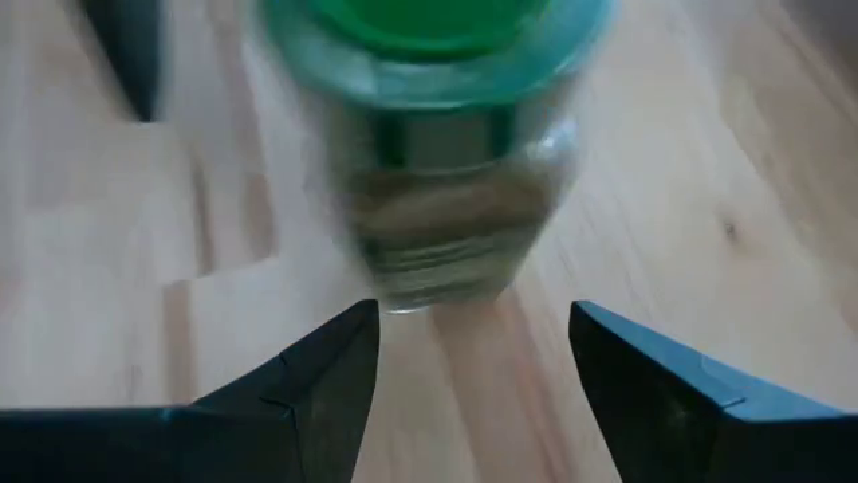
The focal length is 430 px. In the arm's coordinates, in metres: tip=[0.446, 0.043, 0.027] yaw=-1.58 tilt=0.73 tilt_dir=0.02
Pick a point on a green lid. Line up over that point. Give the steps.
Green lid: pixel (412, 28)
Where the gripper would land: (471, 339)
Error right in the image ~ -0.013 m
Error up in the image ~ 0.028 m
Image right, in the arm's axes = (cos(yaw), sin(yaw)) = (cos(-1.58), sin(-1.58)) = (-0.009, -1.000)
Image up, in the arm's axes = (-sin(yaw), cos(yaw)) = (1.000, -0.009)
Move = error right * image right + error up * image up = -0.013 * (-0.009, -1.000) + 0.028 * (1.000, -0.009) = (0.028, 0.013) m
Goal = tip + move = (0.446, 0.043) + (0.028, 0.013) = (0.474, 0.056) m
Length of the move = sqrt(0.028**2 + 0.013**2) = 0.031 m
Lined up before moving (within 0.02 m)? 0.031 >= 0.02, so no
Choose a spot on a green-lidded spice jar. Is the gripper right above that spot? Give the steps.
Green-lidded spice jar: pixel (436, 78)
Where the gripper would land: (471, 339)
Error right in the image ~ -0.010 m
Error up in the image ~ 0.022 m
Image right, in the arm's axes = (cos(yaw), sin(yaw)) = (cos(-1.58), sin(-1.58)) = (-0.009, -1.000)
Image up, in the arm's axes = (-sin(yaw), cos(yaw)) = (1.000, -0.009)
Move = error right * image right + error up * image up = -0.010 * (-0.009, -1.000) + 0.022 * (1.000, -0.009) = (0.022, 0.010) m
Goal = tip + move = (0.446, 0.043) + (0.022, 0.010) = (0.468, 0.053) m
Length of the move = sqrt(0.022**2 + 0.010**2) = 0.024 m
Lined up (within 0.02 m)? 0.024 >= 0.02, so no
